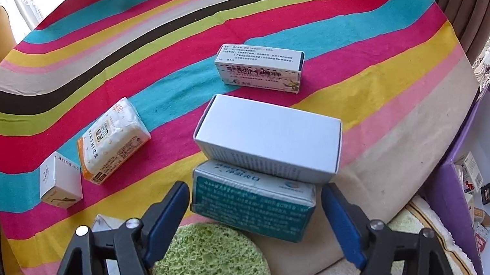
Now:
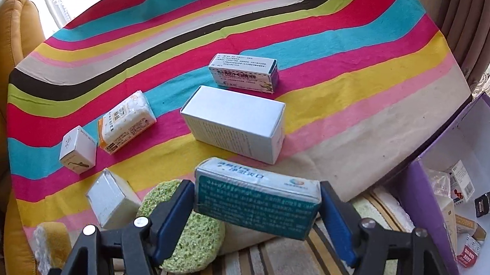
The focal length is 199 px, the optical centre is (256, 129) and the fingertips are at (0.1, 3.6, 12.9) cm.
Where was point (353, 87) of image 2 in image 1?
[381, 82]
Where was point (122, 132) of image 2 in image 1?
[109, 158]
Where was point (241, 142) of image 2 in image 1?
[288, 171]
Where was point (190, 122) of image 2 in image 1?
[209, 150]
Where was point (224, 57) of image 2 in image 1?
[235, 48]
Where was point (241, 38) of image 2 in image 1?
[241, 23]
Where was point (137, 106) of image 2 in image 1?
[124, 121]
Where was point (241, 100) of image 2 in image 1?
[277, 114]
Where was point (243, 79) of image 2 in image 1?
[262, 77]
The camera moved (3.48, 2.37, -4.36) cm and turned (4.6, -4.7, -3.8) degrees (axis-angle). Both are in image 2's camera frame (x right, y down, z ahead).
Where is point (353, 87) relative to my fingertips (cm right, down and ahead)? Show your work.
Match in image 1: (381, 82)
Lens distortion: too large to triangulate
Estimated depth ≈ 21.0 cm
Right of the camera ≈ 11.4 cm
Down from the camera ≈ -5.0 cm
Offset = (right, down, depth) − fingertips = (11.4, -5.0, 21.0) − (0.1, 3.6, 12.9) = (11.3, -8.6, 8.1) cm
Between the fingers? no
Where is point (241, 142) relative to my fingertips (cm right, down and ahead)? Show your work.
Match in image 1: (288, 171)
Lens distortion: small
Corrected for the turn = (288, 171) rotated by (-4.6, 4.7, 3.8) degrees = (302, 192)
Parallax in x = 302 − 241 = 61 px
Pixels from centre = 302 − 256 = 46 px
Depth = (focal length × move right − pixels from centre × move ahead) ÷ parallax = (199 × 3.48 − 46 × (-4.36)) ÷ 61 = (692.52 − (-200.56)) ÷ 61 = 893.08 ÷ 61 = 14.6 cm
Right of the camera = (x − centre x) × depth ÷ focal length = (241 − 256) × 14.6 ÷ 199 = -1.1 cm
Down from the camera = (y − centre y) × depth ÷ focal length = (142 − 129) × 14.6 ÷ 199 = 1.0 cm
Offset = (right, down, depth) − fingertips = (-1.1, 1.0, 14.6) − (0.1, 3.6, 12.9) = (-1.2, -2.6, 1.7) cm
Between the fingers? no
